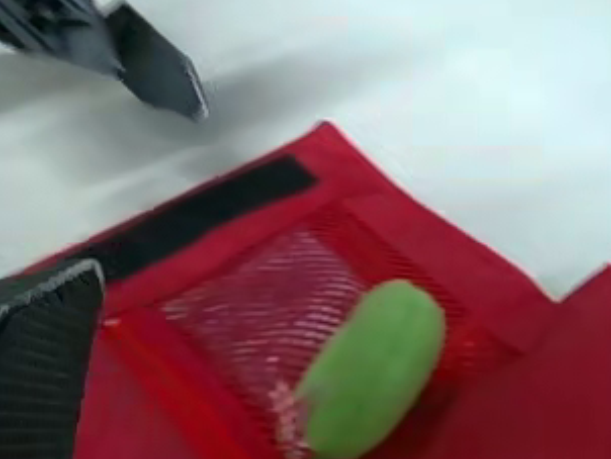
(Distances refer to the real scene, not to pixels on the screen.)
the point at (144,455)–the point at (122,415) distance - 1.8 centimeters.
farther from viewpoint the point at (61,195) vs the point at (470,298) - The point at (61,195).
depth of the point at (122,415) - 26.3 centimeters.
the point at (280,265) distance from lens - 31.7 centimeters.
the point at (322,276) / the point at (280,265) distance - 1.8 centimeters.
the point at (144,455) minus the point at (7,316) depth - 17.8 centimeters.
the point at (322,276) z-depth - 31.1 centimeters.
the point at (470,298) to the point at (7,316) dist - 24.9 centimeters.
